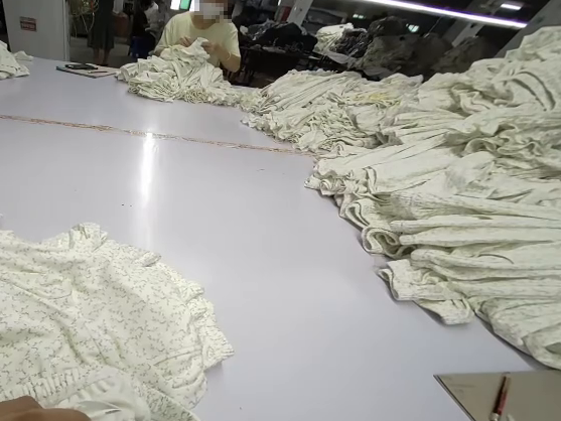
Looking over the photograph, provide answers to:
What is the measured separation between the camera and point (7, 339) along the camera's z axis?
7.41 inches

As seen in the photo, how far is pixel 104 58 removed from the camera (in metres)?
4.425

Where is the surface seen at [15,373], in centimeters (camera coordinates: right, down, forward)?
(-20.0, 17.3, 17.7)

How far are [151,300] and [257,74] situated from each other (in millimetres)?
5651

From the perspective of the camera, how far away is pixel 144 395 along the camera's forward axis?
0.719 feet

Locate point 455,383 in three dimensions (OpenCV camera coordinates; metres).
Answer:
(0.217, 0.306, 0.509)

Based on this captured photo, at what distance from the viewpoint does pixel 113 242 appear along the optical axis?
0.399m

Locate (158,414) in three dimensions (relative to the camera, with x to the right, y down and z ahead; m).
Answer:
(-0.091, 0.227, 0.224)

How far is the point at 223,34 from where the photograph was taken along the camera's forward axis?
1756 millimetres

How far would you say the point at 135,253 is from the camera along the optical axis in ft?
1.304

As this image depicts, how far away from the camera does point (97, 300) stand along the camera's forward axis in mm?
280

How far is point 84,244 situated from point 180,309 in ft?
0.597

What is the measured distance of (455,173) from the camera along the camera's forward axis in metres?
0.843

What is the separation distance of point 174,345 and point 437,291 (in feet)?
1.654

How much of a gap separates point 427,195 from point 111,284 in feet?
2.104

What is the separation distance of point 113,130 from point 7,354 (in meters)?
0.913

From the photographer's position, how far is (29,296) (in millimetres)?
225
